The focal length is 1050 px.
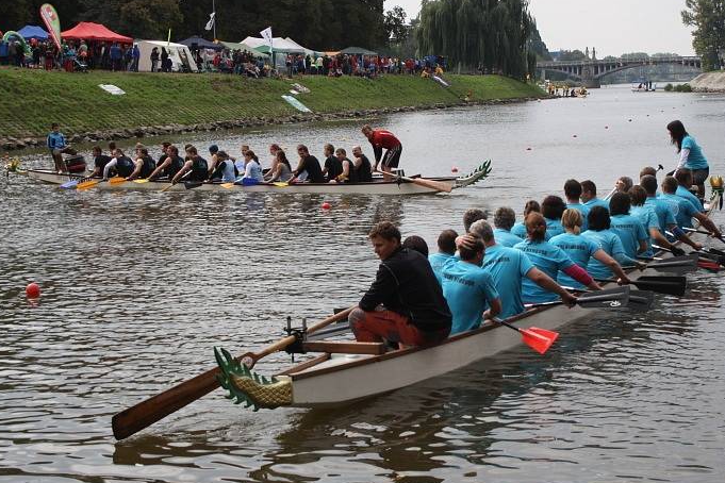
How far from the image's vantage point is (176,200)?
31193 millimetres

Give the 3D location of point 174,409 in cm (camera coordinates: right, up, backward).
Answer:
(-191, -170, -1066)

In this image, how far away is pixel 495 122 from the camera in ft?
240

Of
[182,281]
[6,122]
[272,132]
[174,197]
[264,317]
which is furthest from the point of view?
[272,132]

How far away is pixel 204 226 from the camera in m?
25.7

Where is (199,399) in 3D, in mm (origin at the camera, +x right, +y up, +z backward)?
(-1879, -1824, -12134)

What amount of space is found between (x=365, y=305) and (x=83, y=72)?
55.9 meters

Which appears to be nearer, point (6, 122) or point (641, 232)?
point (641, 232)

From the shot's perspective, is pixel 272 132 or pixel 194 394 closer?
pixel 194 394

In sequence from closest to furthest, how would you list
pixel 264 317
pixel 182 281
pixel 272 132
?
pixel 264 317 < pixel 182 281 < pixel 272 132

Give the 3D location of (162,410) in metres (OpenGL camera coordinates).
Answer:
(-2.02, -1.70, -10.60)

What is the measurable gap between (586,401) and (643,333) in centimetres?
337

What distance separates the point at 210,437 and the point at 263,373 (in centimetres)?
204

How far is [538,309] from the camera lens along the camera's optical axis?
14.0 meters

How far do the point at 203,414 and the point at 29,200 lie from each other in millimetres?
21916

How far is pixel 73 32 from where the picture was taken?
66589 millimetres

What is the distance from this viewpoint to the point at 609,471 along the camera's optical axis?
9790 mm

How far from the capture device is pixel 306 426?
11198 millimetres

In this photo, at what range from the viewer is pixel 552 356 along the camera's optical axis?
1362cm

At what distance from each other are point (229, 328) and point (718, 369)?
670cm

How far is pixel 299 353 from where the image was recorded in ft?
43.4

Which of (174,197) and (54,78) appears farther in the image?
(54,78)

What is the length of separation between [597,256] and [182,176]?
19843 millimetres
